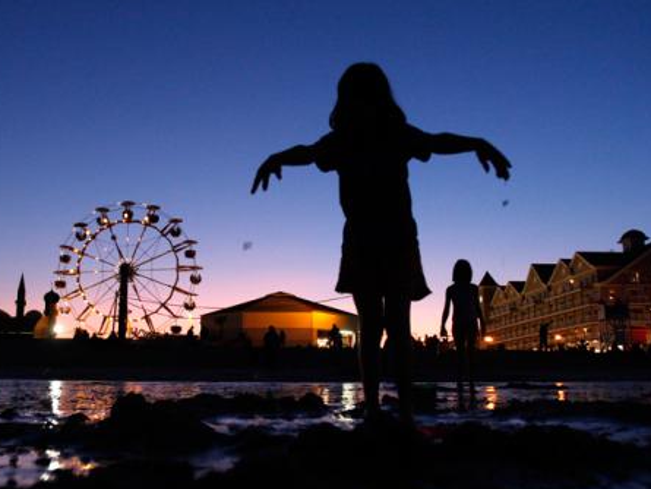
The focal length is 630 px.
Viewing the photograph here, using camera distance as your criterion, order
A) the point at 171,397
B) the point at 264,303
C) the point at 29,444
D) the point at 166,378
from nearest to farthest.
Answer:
the point at 29,444, the point at 171,397, the point at 166,378, the point at 264,303

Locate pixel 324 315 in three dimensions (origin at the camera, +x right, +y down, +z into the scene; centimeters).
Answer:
(-25, 678, 5976)

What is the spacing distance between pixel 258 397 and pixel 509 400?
121 inches

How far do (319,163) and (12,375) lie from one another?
1528 cm

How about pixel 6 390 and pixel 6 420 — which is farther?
pixel 6 390

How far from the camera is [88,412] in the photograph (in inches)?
195

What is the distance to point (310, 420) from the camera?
442 cm

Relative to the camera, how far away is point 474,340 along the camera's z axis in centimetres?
864

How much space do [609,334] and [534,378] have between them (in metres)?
47.6

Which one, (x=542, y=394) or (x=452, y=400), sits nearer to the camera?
(x=452, y=400)

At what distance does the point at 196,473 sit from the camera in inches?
83.3

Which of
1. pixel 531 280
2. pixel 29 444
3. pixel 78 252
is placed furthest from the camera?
pixel 531 280

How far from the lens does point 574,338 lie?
223ft

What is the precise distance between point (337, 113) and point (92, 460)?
96.3 inches

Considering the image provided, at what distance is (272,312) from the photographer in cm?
5822

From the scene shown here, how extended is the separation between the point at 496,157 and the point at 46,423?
10.5ft

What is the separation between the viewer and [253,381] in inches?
586

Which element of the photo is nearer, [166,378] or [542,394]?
[542,394]

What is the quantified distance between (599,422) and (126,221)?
4420 centimetres

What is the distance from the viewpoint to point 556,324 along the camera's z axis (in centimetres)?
7231

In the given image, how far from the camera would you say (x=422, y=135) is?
3.87 meters

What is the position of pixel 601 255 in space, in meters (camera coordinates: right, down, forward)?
(27.66, 1.23, 66.39)

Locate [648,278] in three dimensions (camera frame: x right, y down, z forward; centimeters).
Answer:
(3081, 343, 6348)
